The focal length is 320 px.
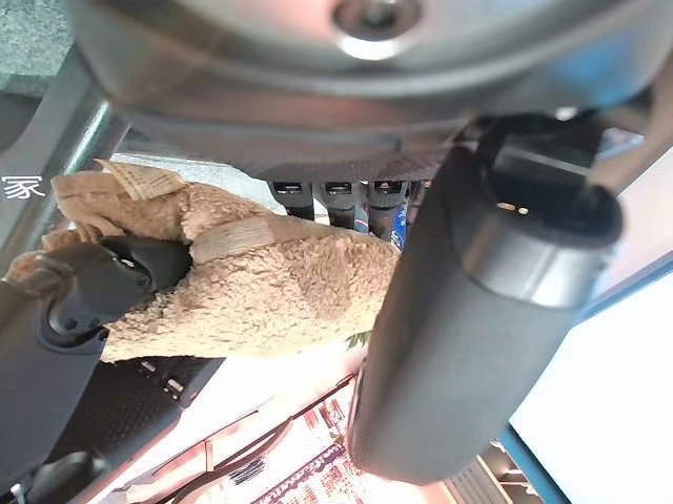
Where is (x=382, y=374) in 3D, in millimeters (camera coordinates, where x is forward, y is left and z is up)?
(82, -8, -28)

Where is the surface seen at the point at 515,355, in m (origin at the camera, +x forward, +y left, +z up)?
(0.062, -0.031, -0.017)

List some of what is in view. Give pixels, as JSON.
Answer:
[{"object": "cloth", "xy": [268, 290]}]

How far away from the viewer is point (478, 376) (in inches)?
2.59

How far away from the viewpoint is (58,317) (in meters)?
0.104

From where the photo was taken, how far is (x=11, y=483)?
107 millimetres

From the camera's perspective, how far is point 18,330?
96 millimetres

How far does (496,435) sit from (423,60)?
8.1cm

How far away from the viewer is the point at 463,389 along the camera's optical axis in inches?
2.70

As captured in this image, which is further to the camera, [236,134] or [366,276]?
[366,276]

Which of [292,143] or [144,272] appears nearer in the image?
[292,143]

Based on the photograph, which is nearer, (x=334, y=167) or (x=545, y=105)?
(x=545, y=105)

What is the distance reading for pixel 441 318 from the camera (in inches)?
2.51

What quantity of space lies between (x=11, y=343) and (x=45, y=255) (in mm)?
29

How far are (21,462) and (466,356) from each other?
16.0cm

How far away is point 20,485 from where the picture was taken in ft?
0.424

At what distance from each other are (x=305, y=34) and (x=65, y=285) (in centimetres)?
11.0

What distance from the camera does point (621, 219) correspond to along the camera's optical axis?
2.17 inches
